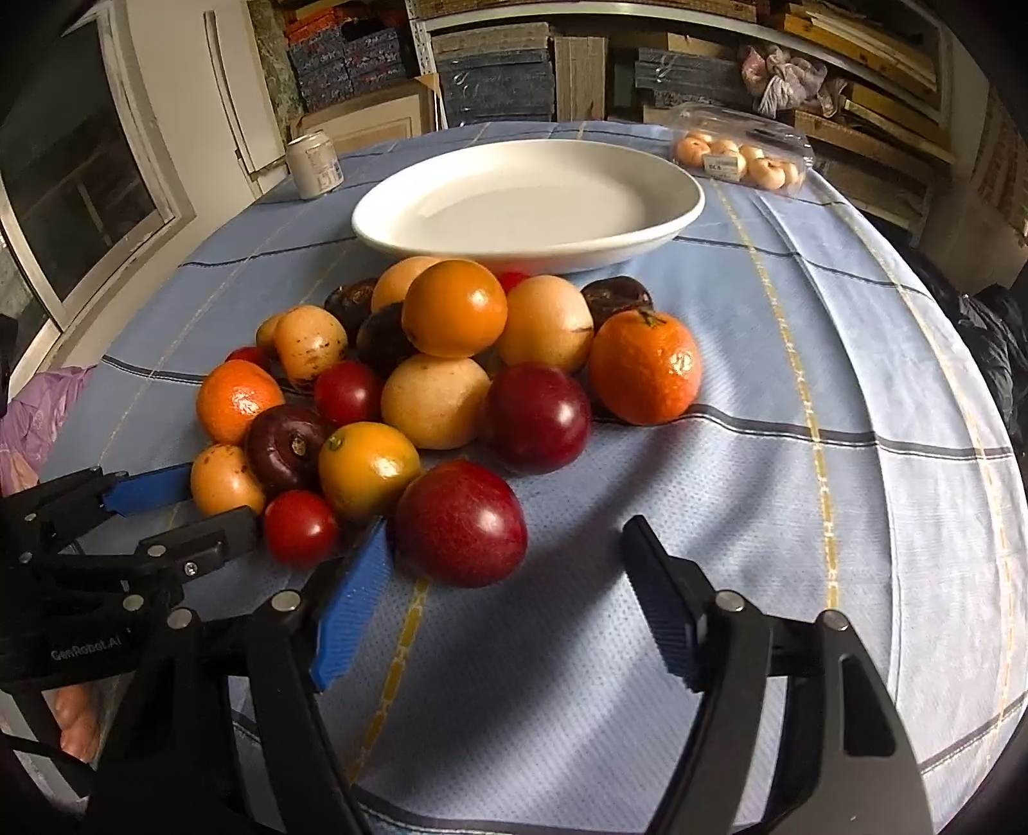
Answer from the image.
The red plum or the mandarin, which one's closer? The red plum
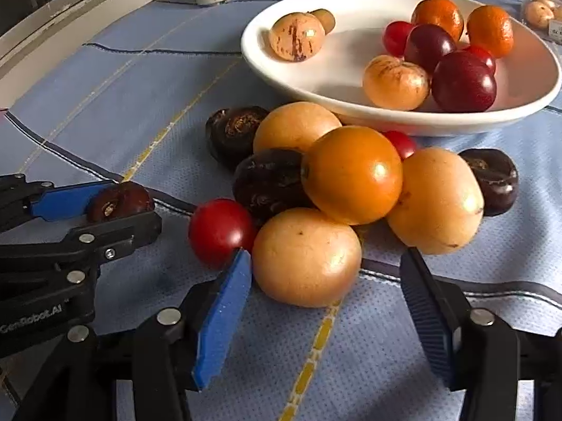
The pale orange fruit or the white oval bowl, which one's closer? The pale orange fruit
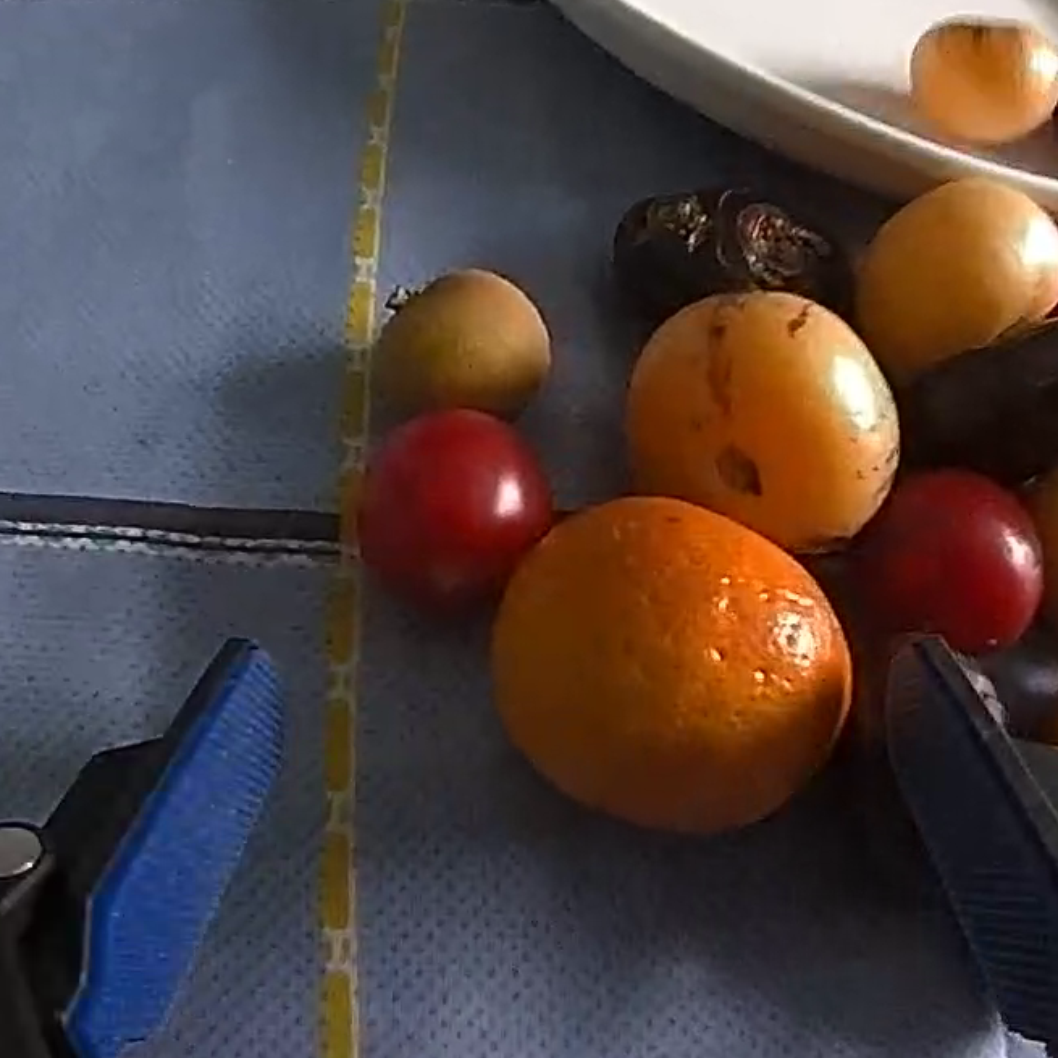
The large orange or the pale orange fruit, which one's closer? The large orange
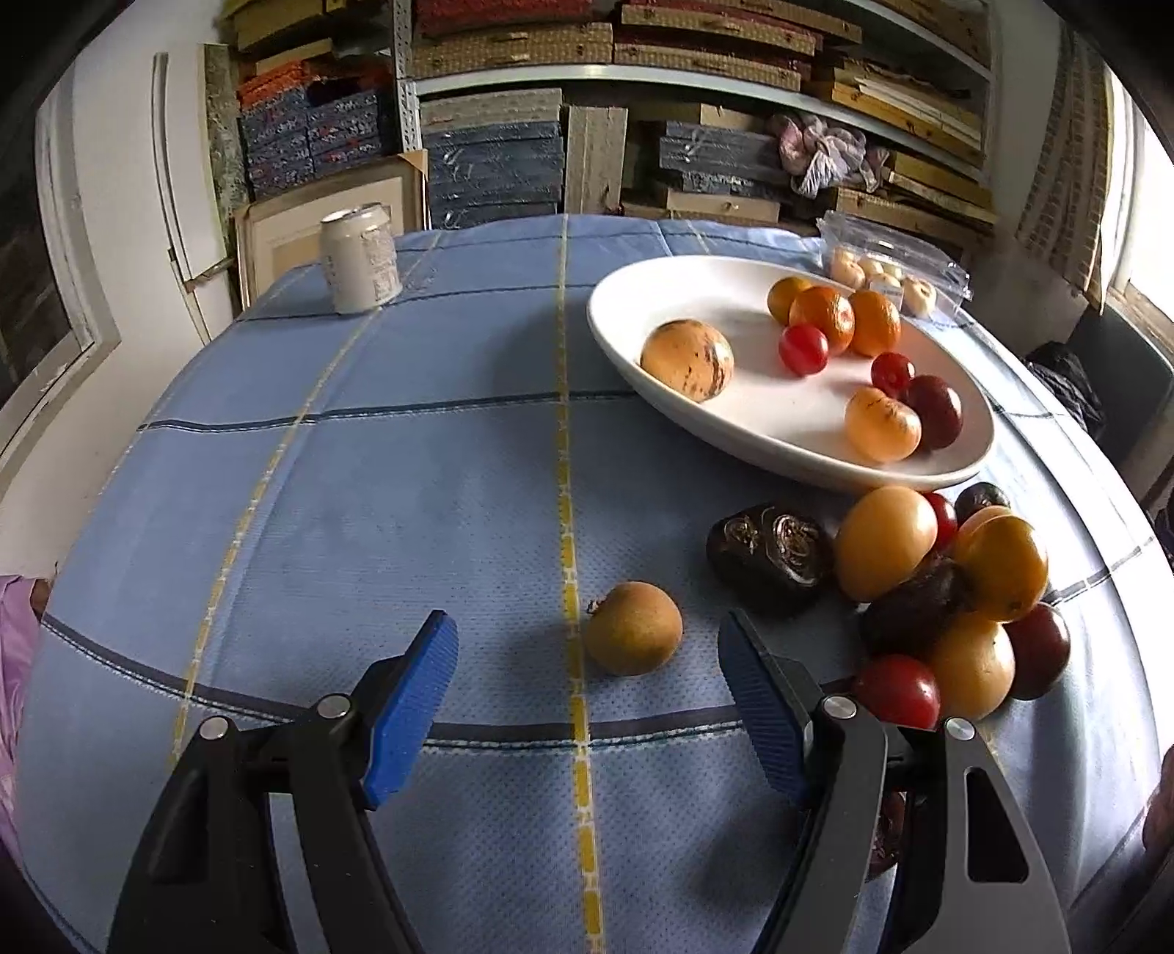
The white bowl or the small brown fruit, which one's closer? The small brown fruit
